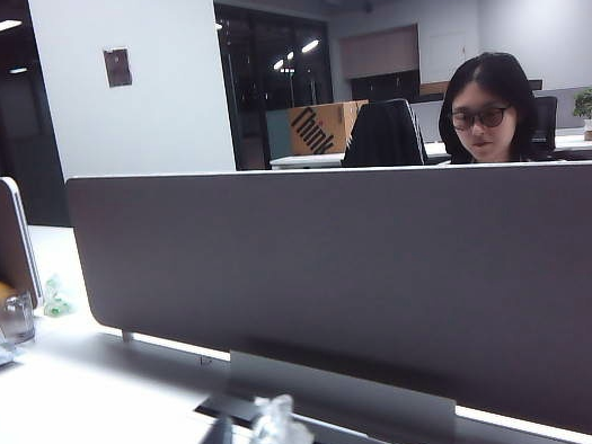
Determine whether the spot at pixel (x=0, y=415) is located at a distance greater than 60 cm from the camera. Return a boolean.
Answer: true
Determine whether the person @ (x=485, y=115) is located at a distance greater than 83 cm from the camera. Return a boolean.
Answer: true
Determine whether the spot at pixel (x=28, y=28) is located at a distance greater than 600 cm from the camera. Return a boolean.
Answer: false
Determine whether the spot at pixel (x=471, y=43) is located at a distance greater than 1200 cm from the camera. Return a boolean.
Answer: false
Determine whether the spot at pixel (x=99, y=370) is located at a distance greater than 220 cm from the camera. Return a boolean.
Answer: false
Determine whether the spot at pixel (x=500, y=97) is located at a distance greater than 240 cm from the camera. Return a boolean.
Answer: false
